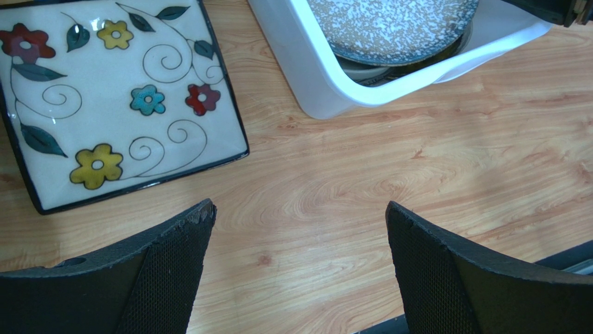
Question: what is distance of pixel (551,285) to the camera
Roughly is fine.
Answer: 51 mm

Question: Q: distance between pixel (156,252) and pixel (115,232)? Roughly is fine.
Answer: 272 mm

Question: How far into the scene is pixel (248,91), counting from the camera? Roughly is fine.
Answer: 377 mm

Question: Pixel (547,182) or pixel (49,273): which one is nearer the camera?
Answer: pixel (49,273)

